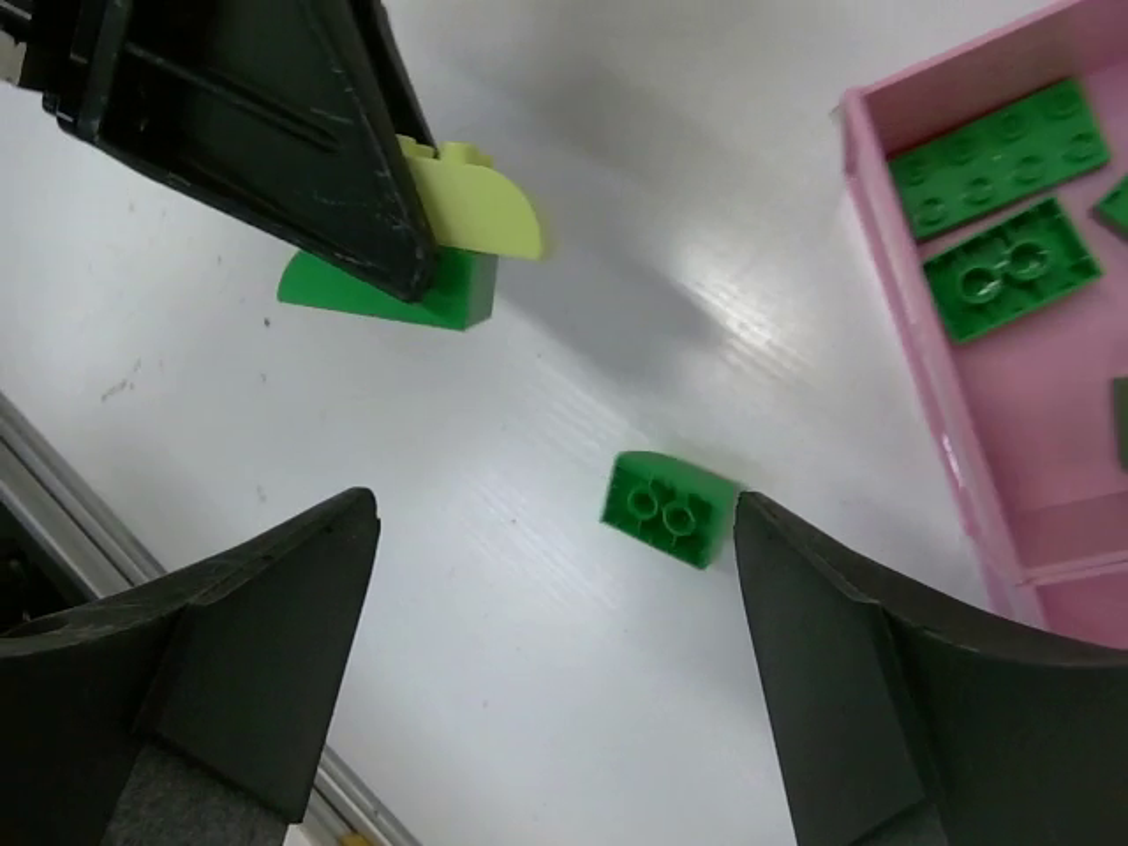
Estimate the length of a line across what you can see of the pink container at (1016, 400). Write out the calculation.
True size ≈ 17.8 cm
Opposite edges: (985, 39), (985, 571)
Size in the image = 571 - 39 = 532 px
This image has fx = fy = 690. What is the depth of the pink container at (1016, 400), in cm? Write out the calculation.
Depth = focal length * true size / size in the image = 690 * 17.8 / 532 = 23.1 cm
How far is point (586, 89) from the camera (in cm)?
30.4
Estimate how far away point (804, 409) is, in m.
0.28
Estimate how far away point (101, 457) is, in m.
0.42
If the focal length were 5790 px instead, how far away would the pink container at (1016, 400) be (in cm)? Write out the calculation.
Depth = focal length * true size / size in the image = 5790 * 17.8 / 532 = 193.7 cm
